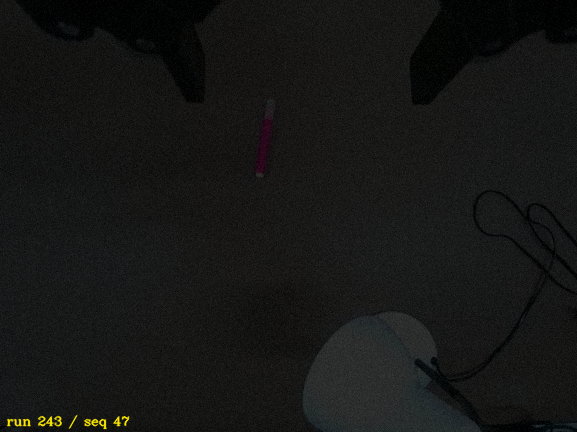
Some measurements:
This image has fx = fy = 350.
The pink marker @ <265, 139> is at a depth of 58.1 centimeters.
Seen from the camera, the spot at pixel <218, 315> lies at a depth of 57.2 centimeters.
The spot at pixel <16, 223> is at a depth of 58.7 centimeters.
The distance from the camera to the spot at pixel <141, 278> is 57.8 centimeters.
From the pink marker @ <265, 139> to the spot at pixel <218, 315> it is 30.1 centimeters.
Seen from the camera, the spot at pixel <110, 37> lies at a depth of 60.7 centimeters.
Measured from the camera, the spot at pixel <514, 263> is 57.2 centimeters away.
